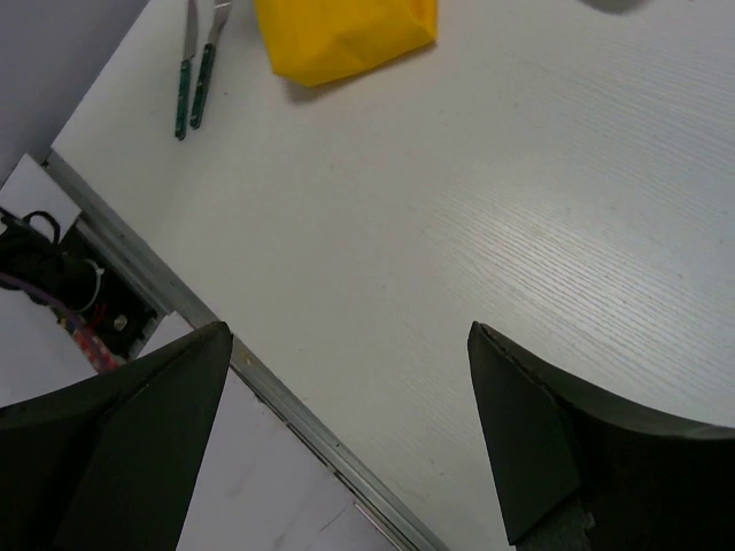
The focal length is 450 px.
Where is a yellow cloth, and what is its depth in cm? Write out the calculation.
Position in the image: (319, 40)
Opposite edges: (265, 43), (428, 43)
Apparent span = 428 - 265 = 163 px
Actual span ~ 18.1 cm
Distance = focal length * actual span / apparent span = 450 * 18.1 / 163 = 50.0 cm
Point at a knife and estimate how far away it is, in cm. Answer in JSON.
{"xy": [192, 23], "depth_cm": 60.9}
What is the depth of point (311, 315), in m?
0.44
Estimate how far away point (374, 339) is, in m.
0.41
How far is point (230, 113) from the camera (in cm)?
54.5
